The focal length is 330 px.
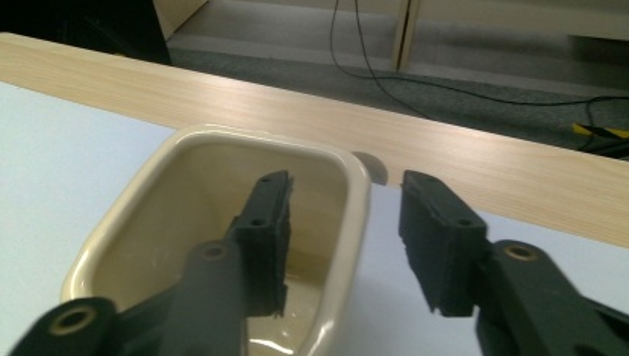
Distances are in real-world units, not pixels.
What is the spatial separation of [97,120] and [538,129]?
1.312 metres

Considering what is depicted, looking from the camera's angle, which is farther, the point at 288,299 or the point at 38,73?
the point at 38,73

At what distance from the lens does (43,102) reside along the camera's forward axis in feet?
1.032

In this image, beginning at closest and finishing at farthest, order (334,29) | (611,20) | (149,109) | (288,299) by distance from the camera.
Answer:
(288,299) < (149,109) < (611,20) < (334,29)

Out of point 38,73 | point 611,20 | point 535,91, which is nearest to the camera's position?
point 38,73

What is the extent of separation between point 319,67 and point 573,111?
3.242 ft

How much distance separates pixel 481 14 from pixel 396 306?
1287 mm

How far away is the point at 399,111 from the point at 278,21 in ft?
2.775

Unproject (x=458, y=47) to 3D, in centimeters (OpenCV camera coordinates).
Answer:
(64.4, -58.3, 145.9)

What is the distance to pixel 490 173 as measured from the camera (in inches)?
10.52

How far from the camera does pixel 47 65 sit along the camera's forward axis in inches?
15.35

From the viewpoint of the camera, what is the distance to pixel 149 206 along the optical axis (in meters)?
0.132

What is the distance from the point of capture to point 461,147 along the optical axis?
28.6 centimetres

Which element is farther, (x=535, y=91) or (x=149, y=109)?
(x=535, y=91)

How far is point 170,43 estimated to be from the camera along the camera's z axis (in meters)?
1.608

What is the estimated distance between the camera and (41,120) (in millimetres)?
298

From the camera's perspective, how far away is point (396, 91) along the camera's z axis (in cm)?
130.6

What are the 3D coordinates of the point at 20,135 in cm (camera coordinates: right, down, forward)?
(-25.7, -3.7, 28.7)

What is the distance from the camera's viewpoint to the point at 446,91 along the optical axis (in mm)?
1294

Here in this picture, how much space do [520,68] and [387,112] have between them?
53.43 inches

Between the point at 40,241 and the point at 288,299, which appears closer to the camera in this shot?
the point at 288,299

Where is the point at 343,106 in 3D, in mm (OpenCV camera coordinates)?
(28, -70, 325)

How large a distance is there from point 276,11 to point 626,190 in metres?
1.772
